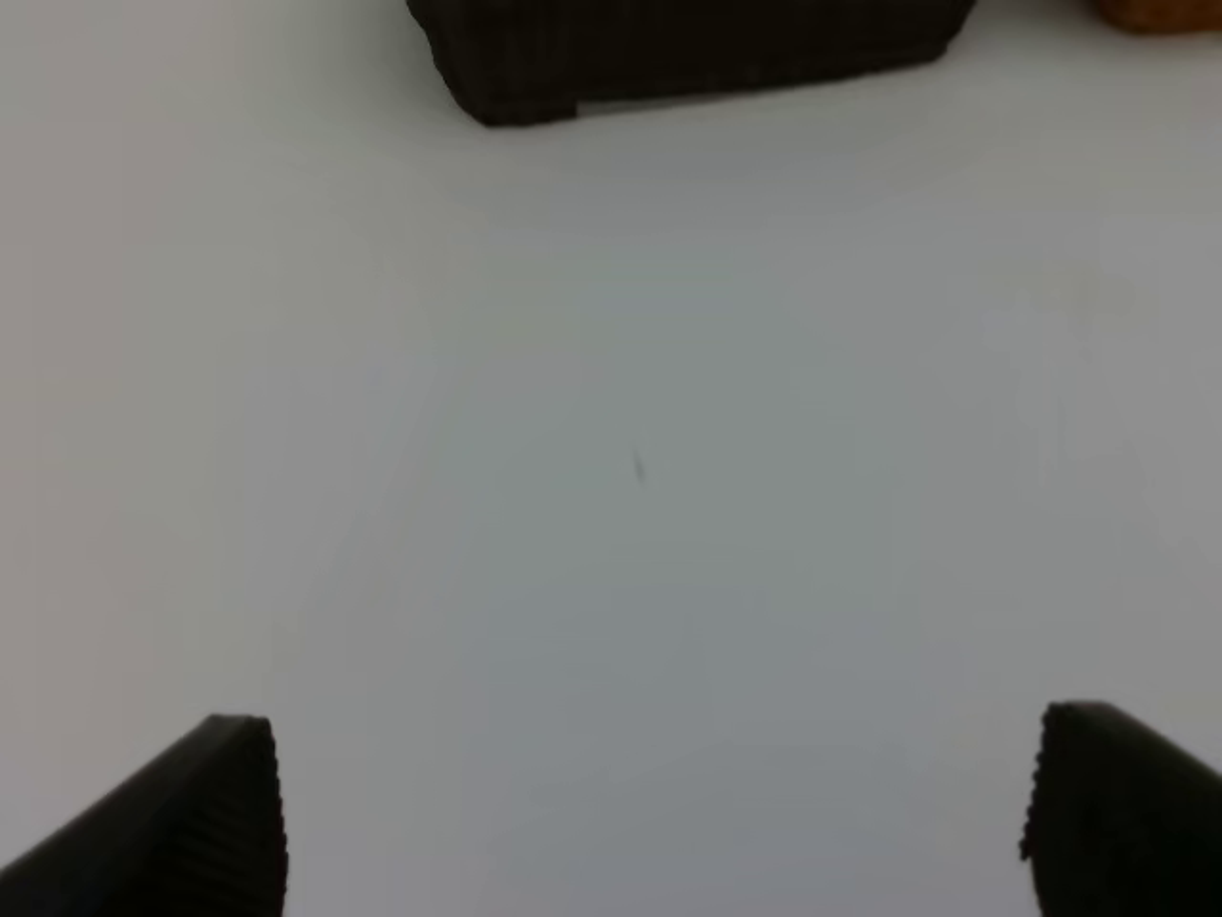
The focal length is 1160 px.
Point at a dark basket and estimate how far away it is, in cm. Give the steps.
Pixel: (520, 62)
Endpoints: (436, 63), (925, 63)
Apparent size = 925 - 436 = 489 px
Real size ~ 22.7 cm
Depth = focal length * real size / apparent size = 1160 * 22.7 / 489 = 53.8 cm
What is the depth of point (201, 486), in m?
0.45
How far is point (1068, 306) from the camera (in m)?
0.50
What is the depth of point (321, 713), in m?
0.39
